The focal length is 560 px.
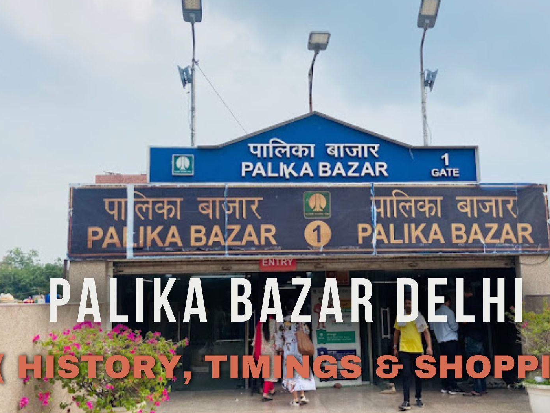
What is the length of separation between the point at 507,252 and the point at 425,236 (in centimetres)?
152

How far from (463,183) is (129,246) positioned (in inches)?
233

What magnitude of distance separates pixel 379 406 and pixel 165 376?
4.05m

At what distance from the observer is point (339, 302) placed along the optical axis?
38.7ft

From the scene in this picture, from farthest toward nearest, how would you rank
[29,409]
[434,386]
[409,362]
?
[434,386] > [409,362] > [29,409]

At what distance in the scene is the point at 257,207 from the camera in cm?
971

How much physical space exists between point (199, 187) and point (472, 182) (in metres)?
4.84

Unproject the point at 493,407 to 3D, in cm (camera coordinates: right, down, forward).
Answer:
(351, 323, 885)

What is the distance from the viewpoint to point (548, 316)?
310 inches

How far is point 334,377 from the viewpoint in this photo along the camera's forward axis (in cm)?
1157

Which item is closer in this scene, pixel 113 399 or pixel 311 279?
pixel 113 399

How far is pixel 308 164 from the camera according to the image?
1091 cm

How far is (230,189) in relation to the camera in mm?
9755

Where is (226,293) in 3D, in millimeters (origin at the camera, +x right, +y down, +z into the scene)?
(-1018, 1836, 11893)

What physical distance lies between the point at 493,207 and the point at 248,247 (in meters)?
4.41

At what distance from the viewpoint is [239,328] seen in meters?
11.6

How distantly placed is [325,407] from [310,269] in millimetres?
2402

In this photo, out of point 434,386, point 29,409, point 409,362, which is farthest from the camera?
point 434,386

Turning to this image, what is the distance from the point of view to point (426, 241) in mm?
9688

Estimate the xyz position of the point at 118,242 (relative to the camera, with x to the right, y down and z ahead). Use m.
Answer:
(-2.62, 0.60, 9.52)

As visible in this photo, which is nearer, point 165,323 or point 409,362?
point 409,362

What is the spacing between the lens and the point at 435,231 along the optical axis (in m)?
9.70
